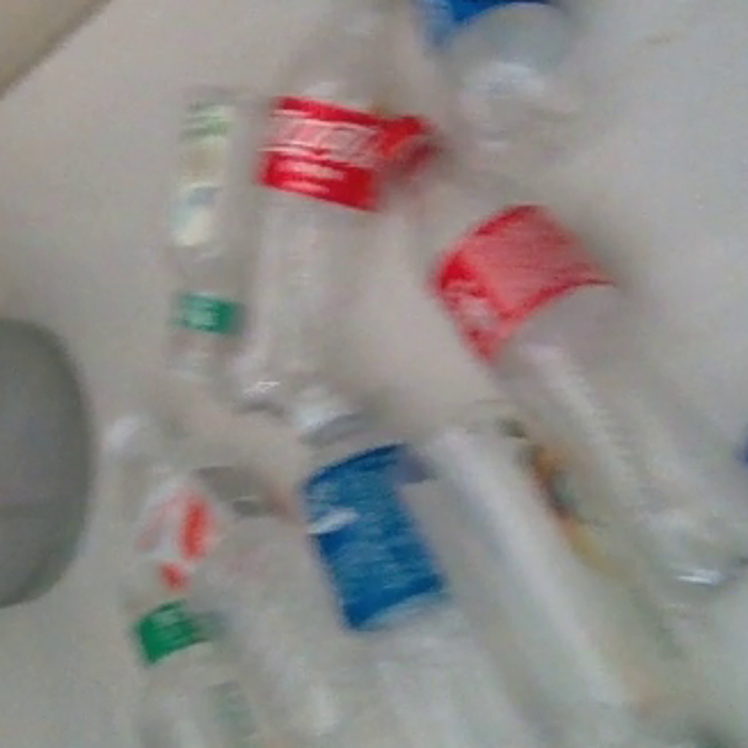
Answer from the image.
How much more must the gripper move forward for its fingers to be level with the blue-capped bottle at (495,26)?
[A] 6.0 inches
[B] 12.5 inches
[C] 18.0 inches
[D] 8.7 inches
B
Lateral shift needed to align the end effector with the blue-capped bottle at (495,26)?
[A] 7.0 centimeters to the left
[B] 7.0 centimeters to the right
B
